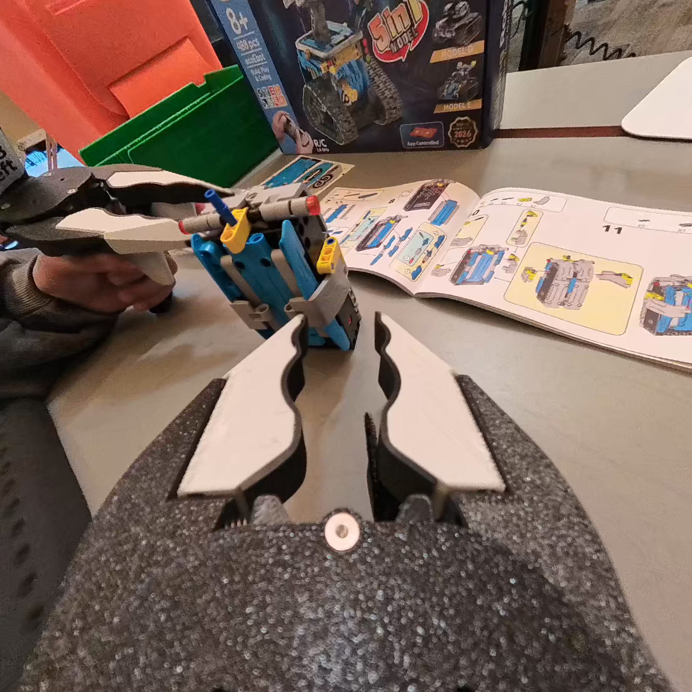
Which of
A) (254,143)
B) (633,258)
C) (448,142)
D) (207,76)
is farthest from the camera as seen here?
(207,76)

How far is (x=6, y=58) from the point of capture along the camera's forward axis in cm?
47.6

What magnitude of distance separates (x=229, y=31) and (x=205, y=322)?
369 millimetres

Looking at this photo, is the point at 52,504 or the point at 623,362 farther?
the point at 52,504

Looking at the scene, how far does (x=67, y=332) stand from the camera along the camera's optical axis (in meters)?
0.278

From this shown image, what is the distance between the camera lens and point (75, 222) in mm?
199

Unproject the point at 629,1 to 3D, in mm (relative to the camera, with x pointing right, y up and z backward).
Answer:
(2022, 2454, -2071)

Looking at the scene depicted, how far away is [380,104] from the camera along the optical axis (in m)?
0.335

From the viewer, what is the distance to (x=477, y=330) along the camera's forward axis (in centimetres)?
19.5

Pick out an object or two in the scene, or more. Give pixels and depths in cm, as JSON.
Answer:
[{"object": "open instruction booklet", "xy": [524, 254], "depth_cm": 20.6}]

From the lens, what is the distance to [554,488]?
0.062 m

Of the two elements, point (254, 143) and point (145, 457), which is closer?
point (145, 457)

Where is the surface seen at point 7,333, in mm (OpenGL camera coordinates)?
(-293, 11, -251)

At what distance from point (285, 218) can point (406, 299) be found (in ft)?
0.405

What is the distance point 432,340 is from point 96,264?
0.882ft

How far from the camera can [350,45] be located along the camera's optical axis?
0.300 m

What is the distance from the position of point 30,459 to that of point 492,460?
320 mm

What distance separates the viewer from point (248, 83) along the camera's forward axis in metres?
0.401
